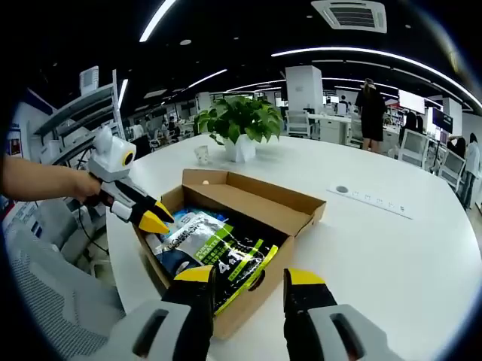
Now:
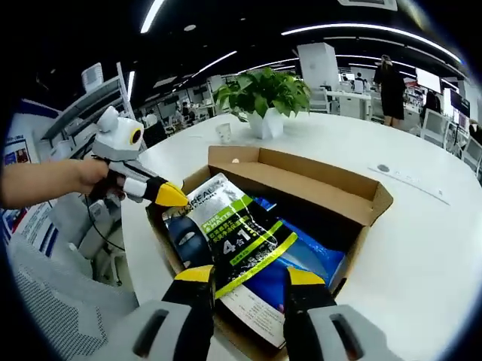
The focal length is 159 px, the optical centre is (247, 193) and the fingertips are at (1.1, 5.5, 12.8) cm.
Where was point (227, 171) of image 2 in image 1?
[196, 191]
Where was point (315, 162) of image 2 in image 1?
[271, 185]
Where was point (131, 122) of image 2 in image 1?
[124, 146]
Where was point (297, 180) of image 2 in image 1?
[254, 201]
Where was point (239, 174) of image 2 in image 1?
[206, 195]
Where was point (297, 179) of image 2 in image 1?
[255, 200]
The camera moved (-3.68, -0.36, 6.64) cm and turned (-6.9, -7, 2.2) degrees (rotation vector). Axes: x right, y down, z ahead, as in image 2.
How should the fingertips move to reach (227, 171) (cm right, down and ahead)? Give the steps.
In image 1: (196, 191)
Lens distortion: too large to triangulate
Estimated depth ≈ 26.9 cm
Right of the camera = (x - centre x) · depth / focal length = (227 - 247) · 26.9 / 159 = -3.4 cm
Down from the camera = (y - centre y) · depth / focal length = (171 - 193) · 26.9 / 159 = -3.7 cm
From the fingertips = (right, down, depth) - fingertips = (-3.4, -3.7, 26.9) - (1.1, 5.5, 12.8) = (-4.5, -9.2, 14.1) cm
Between the fingers? no
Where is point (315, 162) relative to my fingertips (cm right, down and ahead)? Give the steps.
In image 1: (271, 185)
Lens distortion: too large to triangulate
Estimated depth ≈ 30.3 cm
Right of the camera ≈ 13.9 cm
Down from the camera ≈ -6.5 cm
From the fingertips = (right, down, depth) - fingertips = (13.9, -6.5, 30.3) - (1.1, 5.5, 12.8) = (12.8, -12.0, 17.5) cm
Between the fingers? no
